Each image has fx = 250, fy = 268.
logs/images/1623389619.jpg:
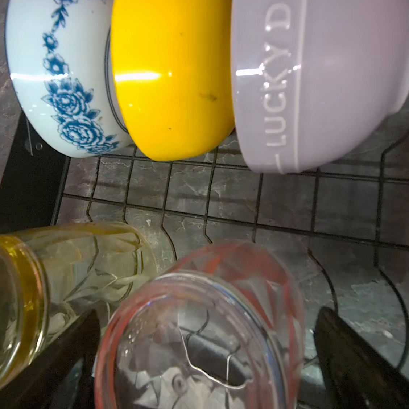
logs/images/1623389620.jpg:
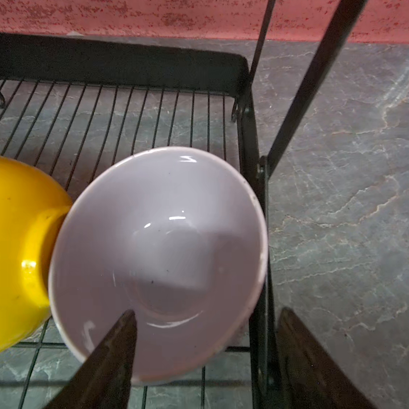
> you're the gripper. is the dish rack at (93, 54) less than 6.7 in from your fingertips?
No
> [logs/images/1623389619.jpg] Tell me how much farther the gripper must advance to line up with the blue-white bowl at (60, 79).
Something like 3 in.
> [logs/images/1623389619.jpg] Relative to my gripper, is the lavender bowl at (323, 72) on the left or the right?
I'd say right.
